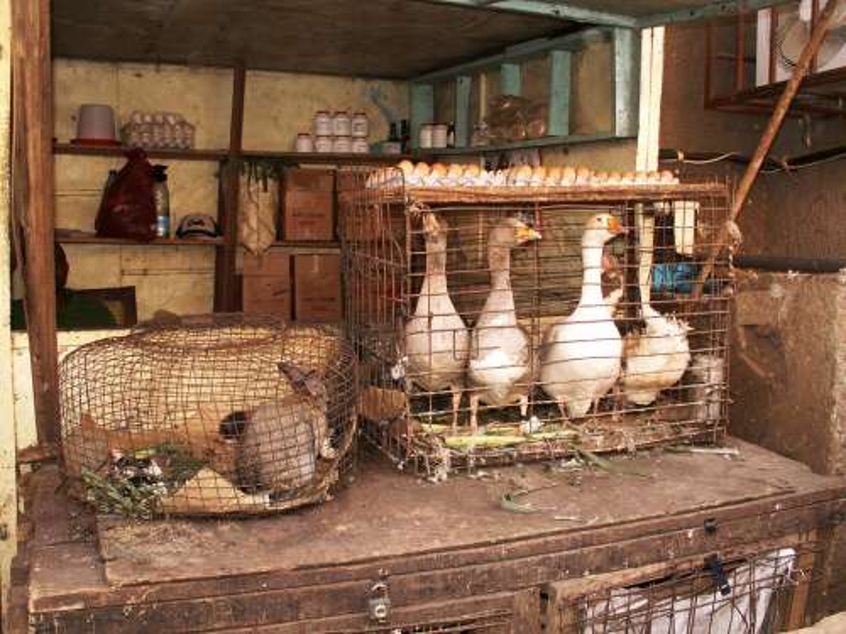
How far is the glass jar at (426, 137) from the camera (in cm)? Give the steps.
Endpoints: (425, 123), (425, 148)
Real span: about 18.8 cm
Span in the image = 148 - 123 = 25 px
Focal length: about 840 px
Depth = focal length * real span / span in the image = 840 * 18.8 / 25 = 631.7 cm
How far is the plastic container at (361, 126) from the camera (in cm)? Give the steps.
Endpoints: (360, 112), (360, 137)
Real span: about 21.1 cm
Span in the image = 137 - 112 = 25 px
Depth = focal length * real span / span in the image = 840 * 21.1 / 25 = 709.0 cm
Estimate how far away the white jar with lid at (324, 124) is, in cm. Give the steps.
Endpoints: (322, 110), (322, 136)
Real span: about 21.3 cm
Span in the image = 136 - 110 = 26 px
Depth = focal length * real span / span in the image = 840 * 21.3 / 26 = 688.2 cm
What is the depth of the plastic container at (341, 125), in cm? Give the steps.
Endpoints: (341, 111), (341, 136)
Real span: about 20.7 cm
Span in the image = 136 - 111 = 25 px
Depth = focal length * real span / span in the image = 840 * 20.7 / 25 = 695.5 cm
